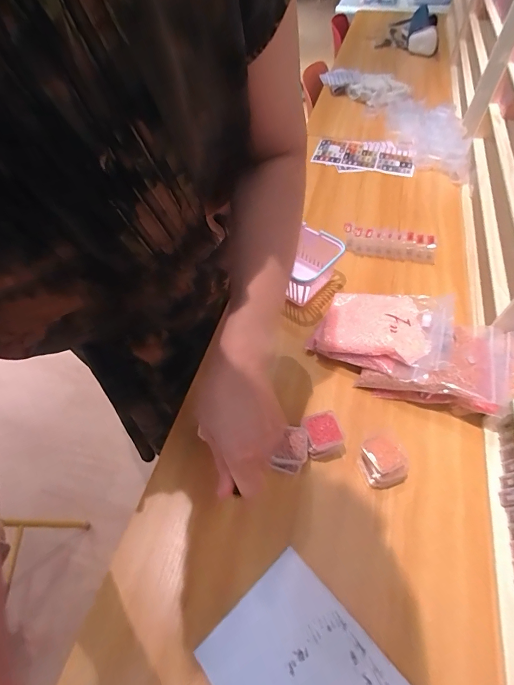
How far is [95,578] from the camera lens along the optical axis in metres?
0.994

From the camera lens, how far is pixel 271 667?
0.354 m

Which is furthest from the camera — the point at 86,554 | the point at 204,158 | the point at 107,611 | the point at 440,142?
the point at 86,554

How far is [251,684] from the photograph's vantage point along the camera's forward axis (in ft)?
1.138

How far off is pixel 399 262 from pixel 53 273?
2.080 feet

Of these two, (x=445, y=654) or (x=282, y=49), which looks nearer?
(x=282, y=49)

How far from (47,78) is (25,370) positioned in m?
1.414

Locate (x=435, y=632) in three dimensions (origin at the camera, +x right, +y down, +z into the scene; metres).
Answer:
(0.189, 0.308, 0.364)

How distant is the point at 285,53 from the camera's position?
0.273 metres

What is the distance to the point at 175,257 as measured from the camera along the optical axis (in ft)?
0.987

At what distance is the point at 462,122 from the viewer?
0.920 meters

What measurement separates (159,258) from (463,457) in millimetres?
470

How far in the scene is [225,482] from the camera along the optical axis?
294 millimetres

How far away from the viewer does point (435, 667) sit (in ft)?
1.147

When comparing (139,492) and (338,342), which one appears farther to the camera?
(139,492)

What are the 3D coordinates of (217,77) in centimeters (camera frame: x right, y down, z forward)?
(-2.5, -16.9, 21.9)

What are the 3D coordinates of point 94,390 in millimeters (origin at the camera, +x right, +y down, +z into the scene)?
(-656, 195, 1385)

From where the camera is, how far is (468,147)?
0.844 metres

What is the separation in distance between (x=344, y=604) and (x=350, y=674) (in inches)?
2.26

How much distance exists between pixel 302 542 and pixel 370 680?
134mm

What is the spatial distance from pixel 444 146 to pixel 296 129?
75.1 centimetres

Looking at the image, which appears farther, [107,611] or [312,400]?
[312,400]

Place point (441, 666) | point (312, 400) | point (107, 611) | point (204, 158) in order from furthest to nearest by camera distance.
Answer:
point (312, 400) → point (107, 611) → point (441, 666) → point (204, 158)
